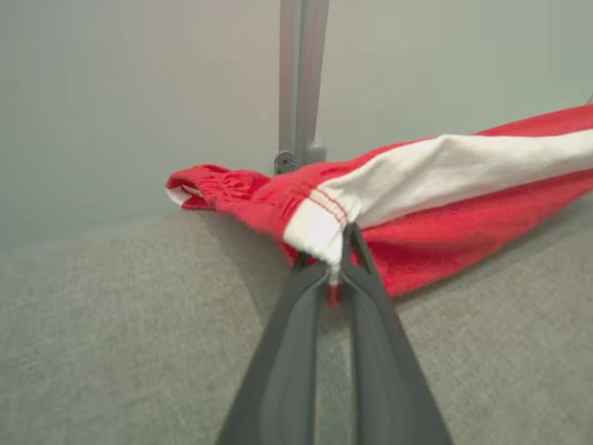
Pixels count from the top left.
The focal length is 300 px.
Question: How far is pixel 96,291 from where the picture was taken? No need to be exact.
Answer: 14 cm

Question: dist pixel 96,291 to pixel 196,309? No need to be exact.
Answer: 5 cm

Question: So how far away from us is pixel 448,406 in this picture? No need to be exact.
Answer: 10 cm

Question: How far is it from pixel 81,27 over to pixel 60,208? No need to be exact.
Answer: 24 cm

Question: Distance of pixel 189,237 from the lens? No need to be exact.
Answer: 18 cm

